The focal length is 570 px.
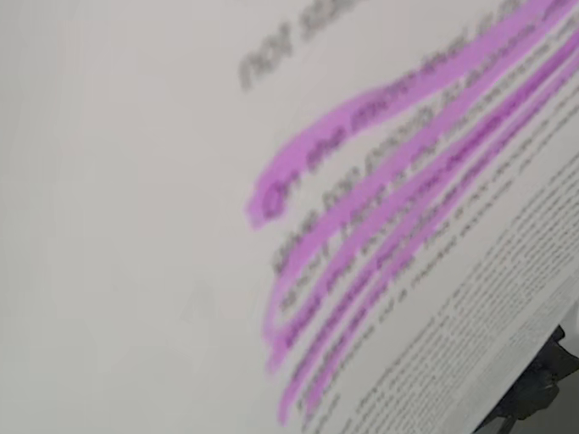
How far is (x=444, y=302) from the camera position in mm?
106

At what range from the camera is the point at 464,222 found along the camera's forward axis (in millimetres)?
93

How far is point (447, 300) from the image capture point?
10.7 centimetres

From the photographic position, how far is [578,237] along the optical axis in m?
0.148

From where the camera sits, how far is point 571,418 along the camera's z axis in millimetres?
722
